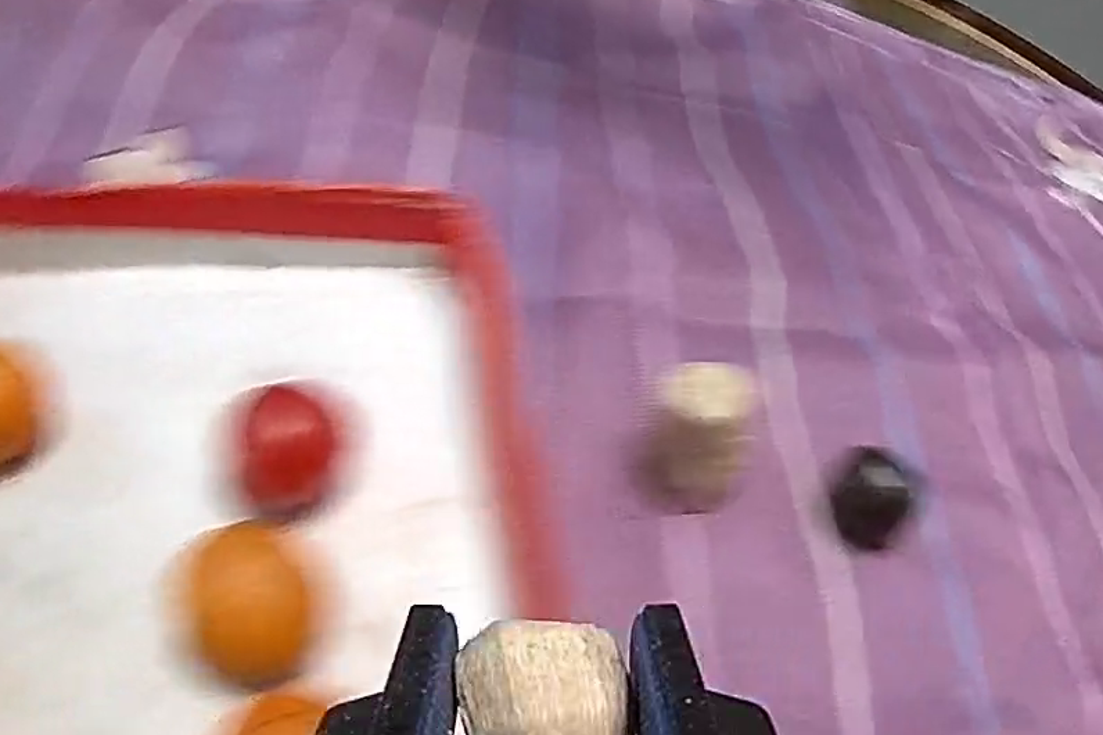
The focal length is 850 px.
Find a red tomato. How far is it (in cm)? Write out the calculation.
Position in the image: (290, 434)
Endpoints: (289, 384), (289, 512)
Apparent size = 512 − 384 = 128 px
Actual size ≈ 3.1 cm
Distance from the camera = focal length × actual size / apparent size = 850 × 3.1 / 128 = 20.6 cm
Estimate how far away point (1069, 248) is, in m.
0.40
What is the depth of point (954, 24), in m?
0.77
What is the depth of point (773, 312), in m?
0.30
